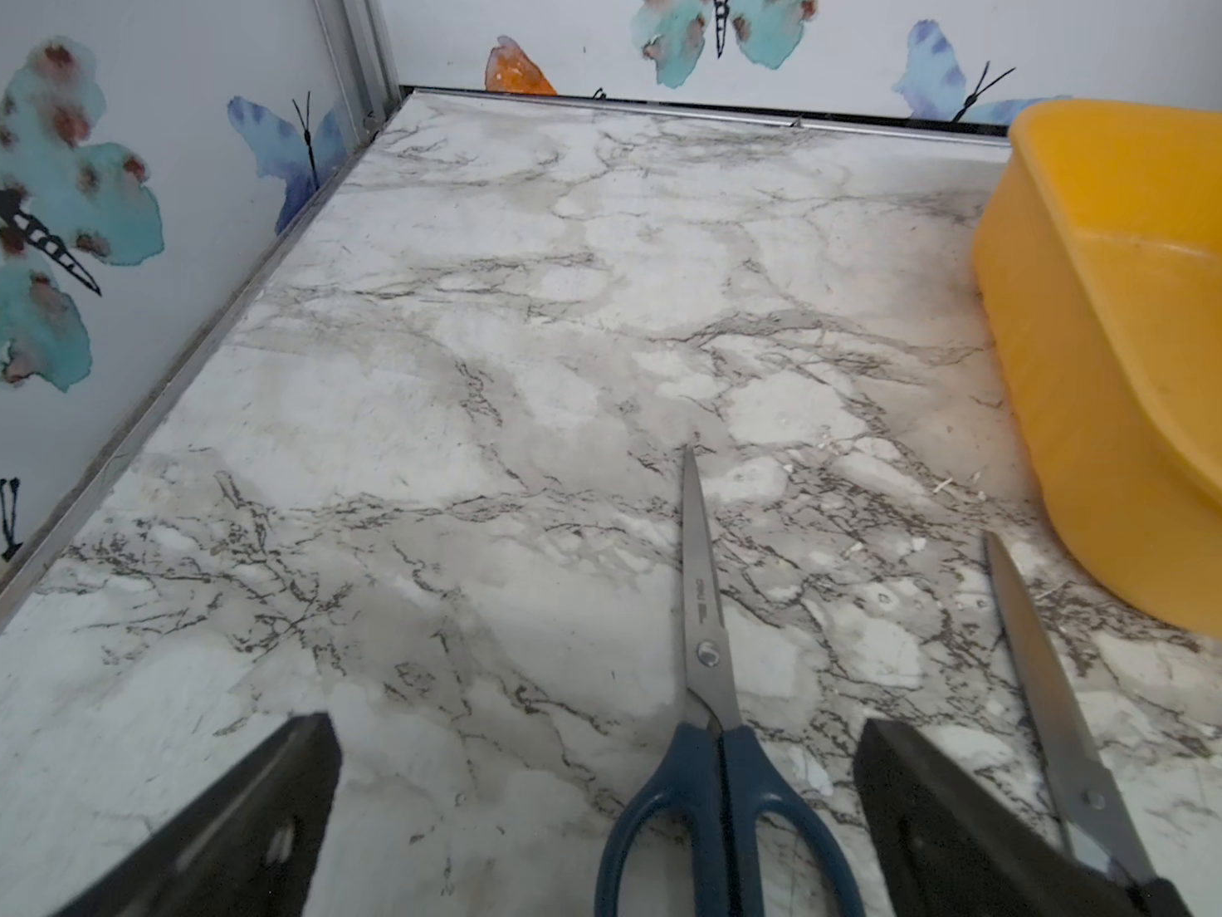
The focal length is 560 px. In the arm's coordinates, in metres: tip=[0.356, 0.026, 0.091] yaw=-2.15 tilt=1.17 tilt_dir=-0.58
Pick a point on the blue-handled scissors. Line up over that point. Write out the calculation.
Blue-handled scissors: at (716, 780)
Going straight down, the gripper lands at: (591, 820)
Offset right in the image ≈ 0.035 m
Offset up in the image ≈ 0.009 m
Image right, in the arm's axes = (cos(yaw), sin(yaw)) = (cos(-2.15), sin(-2.15)) = (-0.547, -0.837)
Image up, in the arm's axes = (-sin(yaw), cos(yaw)) = (0.837, -0.547)
Move = offset right * image right + offset up * image up = 0.035 * (-0.547, -0.837) + 0.009 * (0.837, -0.547) = (-0.012, -0.034) m
Target = tip + move = (0.356, 0.026) + (-0.012, -0.034) = (0.344, -0.008) m
Distance to move = sqrt((-0.012)^2 + (-0.034)^2) = 0.036 m
Lined up before moving (within 0.02 m)? 0.036 >= 0.02, so no
